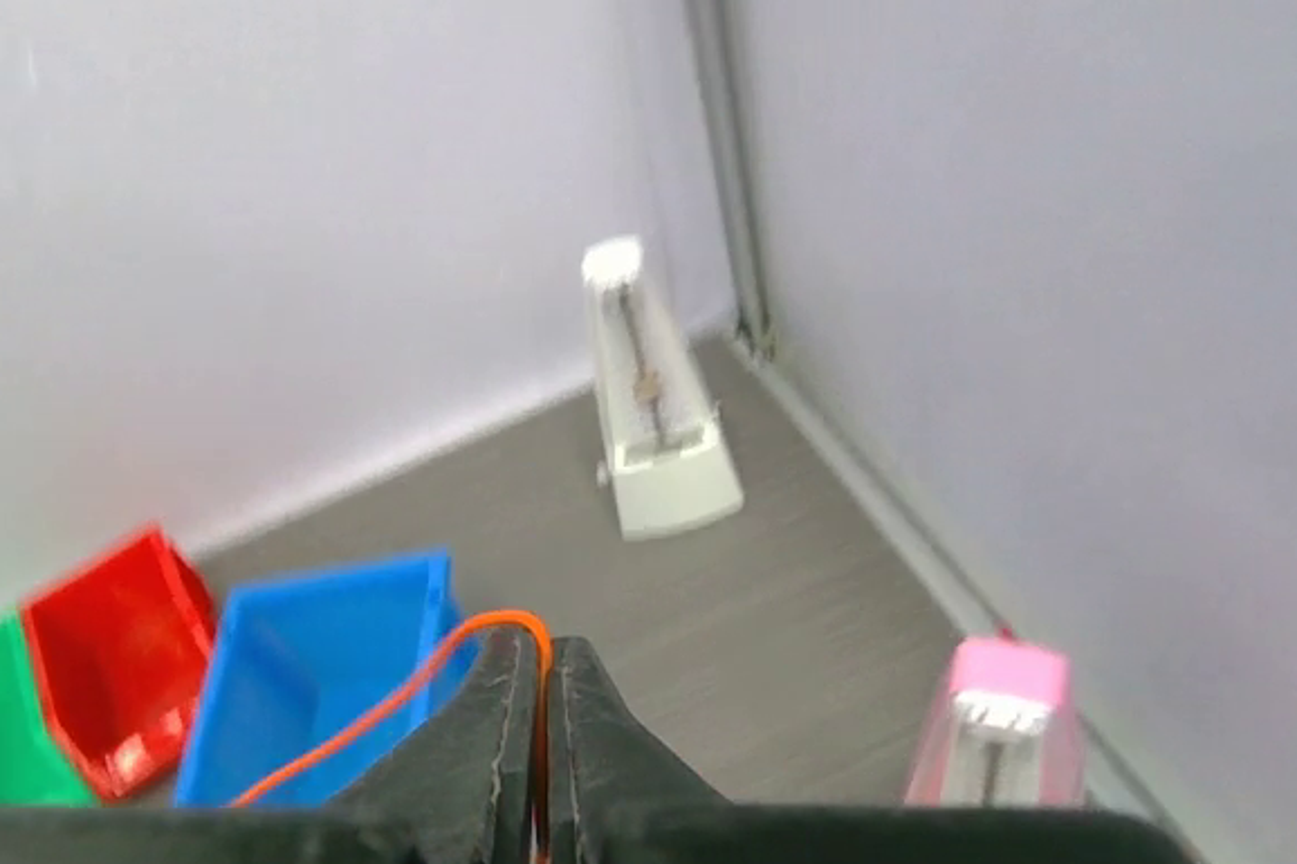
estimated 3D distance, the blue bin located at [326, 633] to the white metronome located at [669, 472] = 25.9 centimeters.
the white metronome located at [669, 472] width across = 7.0 centimeters.
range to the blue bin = 64.8 centimeters.
